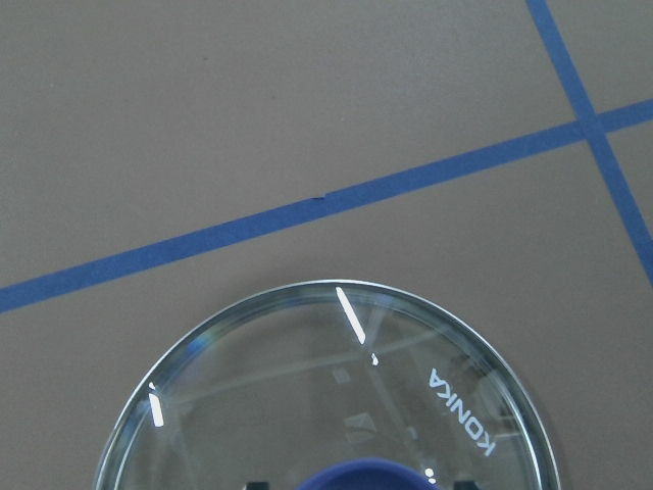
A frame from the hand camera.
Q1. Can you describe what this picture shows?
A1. A round, clear, glass-like lid with a blue part at its centre lies on a plain greyish-brown surface crossed by blue lines.

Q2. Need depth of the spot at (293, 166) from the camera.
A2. approximately 213 mm

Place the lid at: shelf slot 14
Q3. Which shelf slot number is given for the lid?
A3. The lid should go in shelf slot 14.

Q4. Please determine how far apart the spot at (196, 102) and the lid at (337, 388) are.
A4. approximately 141 mm

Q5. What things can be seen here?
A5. A clear round lid with a blue knob, blue lines, and a greyish-brown surface.

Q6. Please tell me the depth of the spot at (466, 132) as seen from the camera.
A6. approximately 221 mm

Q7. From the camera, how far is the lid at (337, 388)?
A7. approximately 197 mm

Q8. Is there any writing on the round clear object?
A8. Yes, there is.

